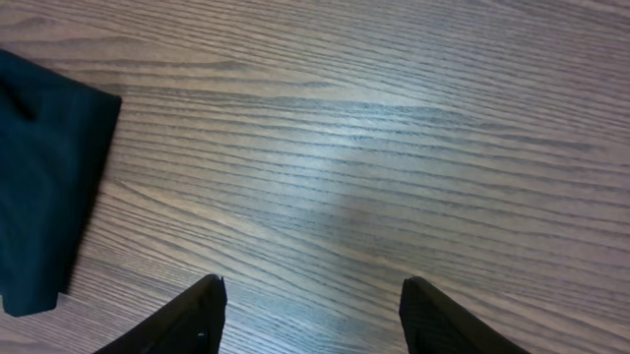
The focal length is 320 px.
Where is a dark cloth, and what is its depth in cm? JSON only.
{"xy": [57, 113], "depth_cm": 24.9}
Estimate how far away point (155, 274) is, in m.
0.270
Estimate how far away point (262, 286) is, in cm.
25.8
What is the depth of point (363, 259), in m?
0.246
